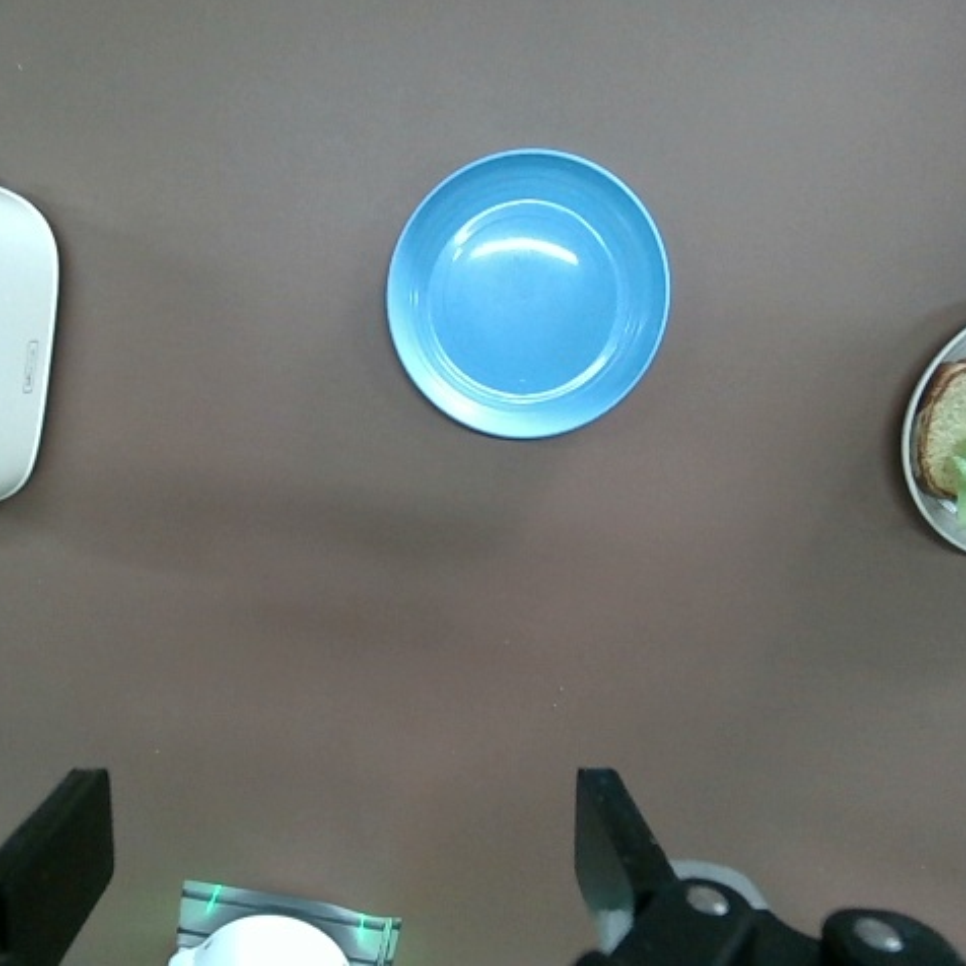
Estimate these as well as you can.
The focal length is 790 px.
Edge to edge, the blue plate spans twenty centimetres.
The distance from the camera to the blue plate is fifty-seven centimetres.
